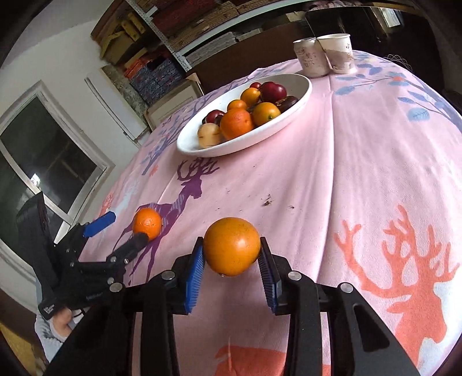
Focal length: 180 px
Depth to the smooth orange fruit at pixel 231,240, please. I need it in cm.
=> About 10.1 centimetres.
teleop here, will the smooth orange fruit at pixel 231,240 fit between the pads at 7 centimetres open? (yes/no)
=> yes
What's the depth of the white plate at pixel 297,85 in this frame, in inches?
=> The white plate at pixel 297,85 sits about 10.1 inches away.
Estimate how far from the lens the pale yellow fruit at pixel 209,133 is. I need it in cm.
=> Around 24.4 centimetres.
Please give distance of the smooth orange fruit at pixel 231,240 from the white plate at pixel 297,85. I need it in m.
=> It comes to 0.298 metres.
